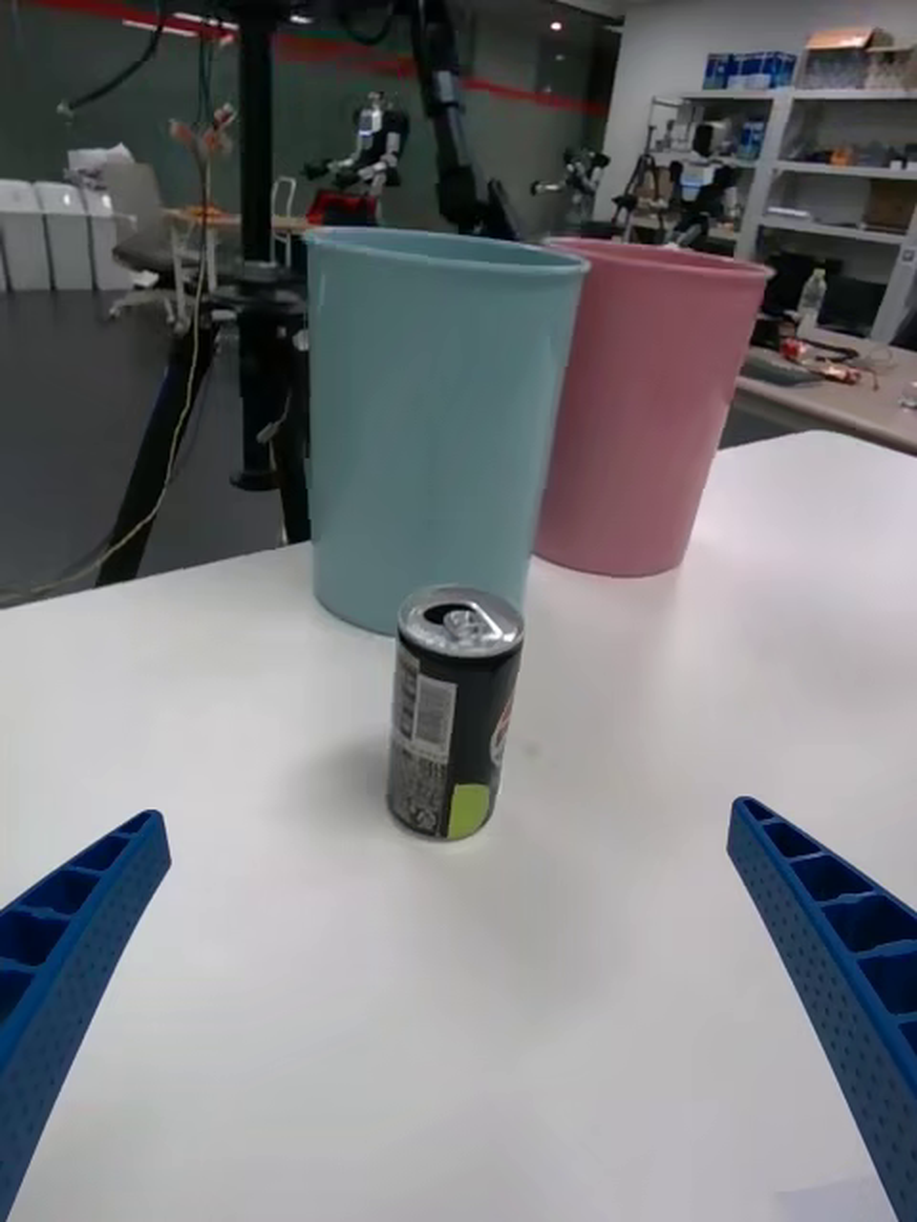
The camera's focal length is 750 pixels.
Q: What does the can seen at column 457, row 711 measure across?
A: around 49 mm
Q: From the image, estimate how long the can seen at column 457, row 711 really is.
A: around 113 mm
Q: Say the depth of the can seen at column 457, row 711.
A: around 299 mm
